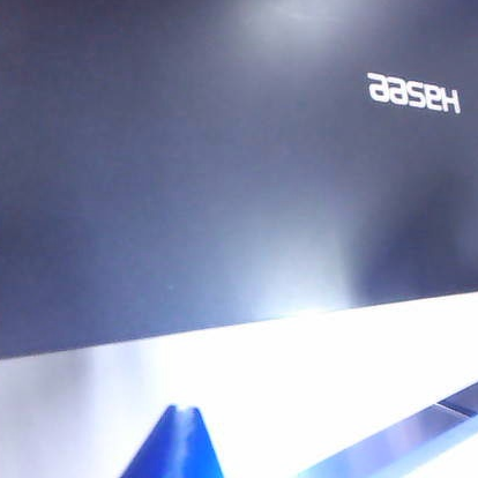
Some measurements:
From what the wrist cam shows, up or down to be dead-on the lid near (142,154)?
Head up to aim at the lid near (142,154).
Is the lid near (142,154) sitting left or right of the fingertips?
Left, I think.
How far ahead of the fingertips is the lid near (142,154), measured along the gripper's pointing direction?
Close to 5.2 cm.
